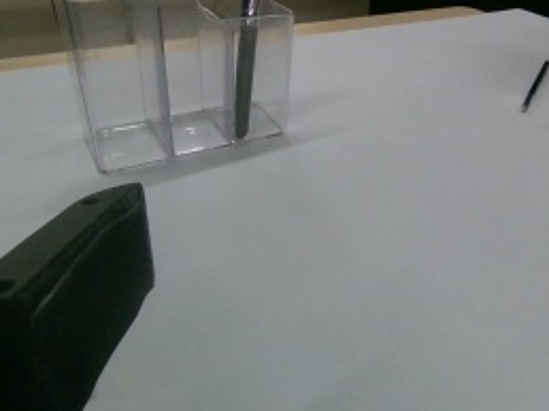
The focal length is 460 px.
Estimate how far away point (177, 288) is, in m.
0.20
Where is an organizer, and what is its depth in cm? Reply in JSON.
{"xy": [152, 24], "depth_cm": 23.8}
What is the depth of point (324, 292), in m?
0.21
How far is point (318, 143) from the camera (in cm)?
32.1
